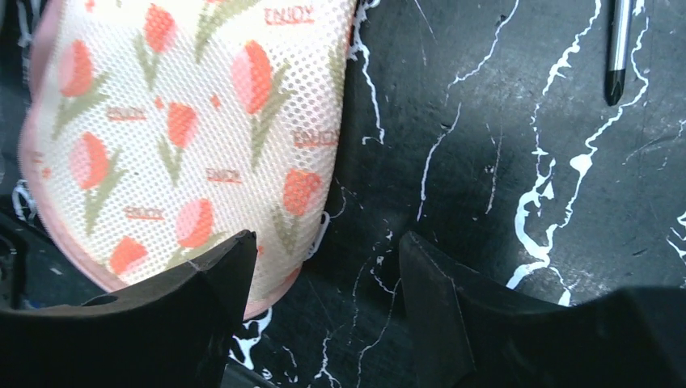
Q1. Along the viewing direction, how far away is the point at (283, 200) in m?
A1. 0.153 metres

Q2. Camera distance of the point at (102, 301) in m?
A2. 0.077 metres

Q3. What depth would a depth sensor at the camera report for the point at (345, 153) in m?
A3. 0.169 metres

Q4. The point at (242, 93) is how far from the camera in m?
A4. 0.149 metres

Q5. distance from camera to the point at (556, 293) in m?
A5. 0.144 metres

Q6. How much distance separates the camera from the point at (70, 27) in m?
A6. 0.179 metres

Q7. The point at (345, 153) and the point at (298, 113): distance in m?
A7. 0.037 metres

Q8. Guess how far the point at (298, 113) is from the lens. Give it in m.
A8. 0.140 metres

